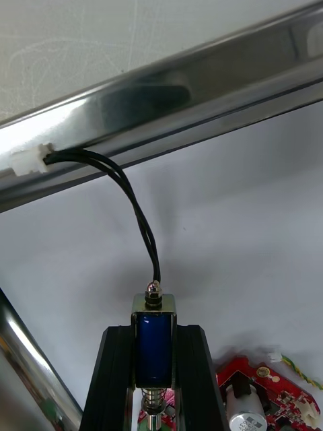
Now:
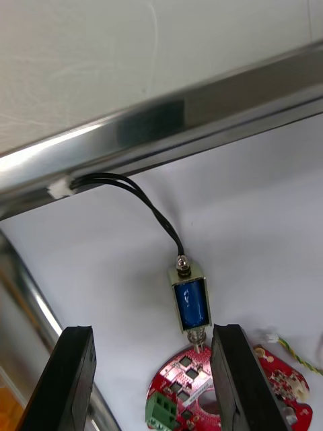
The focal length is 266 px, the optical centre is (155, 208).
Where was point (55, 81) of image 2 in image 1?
[16, 61]
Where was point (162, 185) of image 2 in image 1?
[148, 185]
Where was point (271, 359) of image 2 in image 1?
[277, 379]
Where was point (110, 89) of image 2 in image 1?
[82, 70]
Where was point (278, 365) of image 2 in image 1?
[285, 385]
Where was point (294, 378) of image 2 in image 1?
[303, 401]
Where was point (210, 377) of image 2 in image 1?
hidden
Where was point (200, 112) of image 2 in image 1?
[189, 92]
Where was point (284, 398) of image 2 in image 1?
[291, 421]
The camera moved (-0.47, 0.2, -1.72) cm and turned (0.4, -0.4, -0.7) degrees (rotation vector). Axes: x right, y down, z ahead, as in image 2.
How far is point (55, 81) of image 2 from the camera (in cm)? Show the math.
Same point in image 1: (16, 61)
Lens distortion: small
Corrected for the turn = (16, 61) rotated by (-0.4, 0.4, 0.7) degrees = (21, 62)
Disparity in x = 21 − 55 = -34 px
Pixels from centre = 21 − 155 = -134 px
Depth = (focal length × move right − pixels from centre × move ahead) / disparity = (266 × (-0.47) − (-134) × (-1.72)) / (-34) = (-125.02 − 230.48) / (-34) = -355.5 / (-34) = 10.5 cm
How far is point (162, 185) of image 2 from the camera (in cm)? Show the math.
Same point in image 1: (148, 185)
Lens distortion: small
Corrected for the turn = (148, 185) rotated by (-0.4, 0.4, 0.7) degrees = (150, 187)
Disparity in x = 150 − 162 = -12 px
Pixels from centre = 150 − 155 = -5 px
Depth = (focal length × move right − pixels from centre × move ahead) / disparity = (266 × (-0.47) − (-5) × (-1.72)) / (-12) = (-125.02 − 8.6) / (-12) = -133.62 / (-12) = 11.1 cm
